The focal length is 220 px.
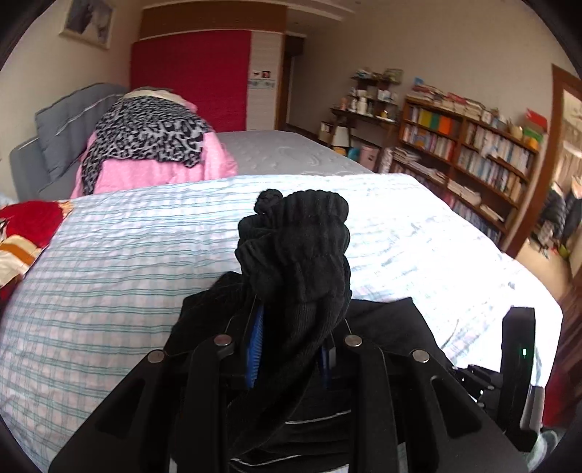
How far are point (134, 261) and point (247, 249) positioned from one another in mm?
381

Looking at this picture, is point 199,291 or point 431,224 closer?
point 199,291

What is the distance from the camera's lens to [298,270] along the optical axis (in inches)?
3.80

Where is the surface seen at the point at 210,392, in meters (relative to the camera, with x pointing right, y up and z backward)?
(-0.022, -0.043, -0.050)

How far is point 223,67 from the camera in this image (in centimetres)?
235.7

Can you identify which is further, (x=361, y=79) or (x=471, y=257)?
(x=361, y=79)

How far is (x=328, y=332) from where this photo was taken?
0.279 ft

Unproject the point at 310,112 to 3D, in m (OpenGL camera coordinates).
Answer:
(0.451, 2.681, -4.166)

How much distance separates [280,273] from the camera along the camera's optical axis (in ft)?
0.331

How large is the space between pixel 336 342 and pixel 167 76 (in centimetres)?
350.7

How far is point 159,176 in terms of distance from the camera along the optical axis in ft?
2.596

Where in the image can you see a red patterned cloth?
[26,233]

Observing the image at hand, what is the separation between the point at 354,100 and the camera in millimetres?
2568

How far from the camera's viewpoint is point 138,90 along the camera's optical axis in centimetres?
130.5

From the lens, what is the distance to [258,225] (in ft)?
0.387

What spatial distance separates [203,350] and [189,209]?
497 mm

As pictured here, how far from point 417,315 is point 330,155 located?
1679mm

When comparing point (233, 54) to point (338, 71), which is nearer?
point (233, 54)
